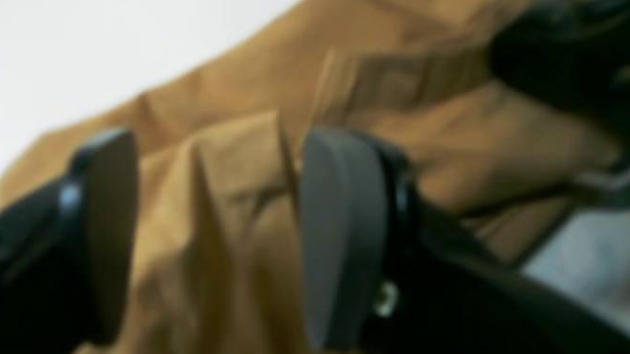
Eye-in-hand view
Say the depth of the point at (449, 190). I need it in mm. Just the number.
=> 206
From where this photo was taken, how far away is the point at (568, 97) in mm? Just the number.
=> 217
Can you tell how far the point at (605, 233) is from the camera in mm? Just the number.
=> 250
What's the spatial distance between the point at (605, 233) and the point at (568, 97) in mm? Just the number.
=> 72
what is distance of the point at (422, 40) to the camera
I need it in mm. Just the number.
=> 221
How far into the scene is the point at (427, 99), counting from the camera in mm? Just the number.
=> 218
